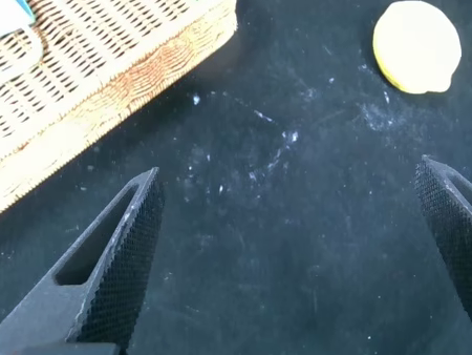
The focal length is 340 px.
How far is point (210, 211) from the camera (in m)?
0.278
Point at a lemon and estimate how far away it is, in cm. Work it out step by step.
Pixel: (416, 39)
Edges: (373, 47), (459, 47)
Size in pixels = 459 - 373 = 86 px
Physical size ≈ 7.1 cm
Distance from the camera = focal length · physical size / size in pixels = 340 · 7.1 / 86 = 28.1 cm
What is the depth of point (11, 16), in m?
0.254
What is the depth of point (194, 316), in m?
0.262
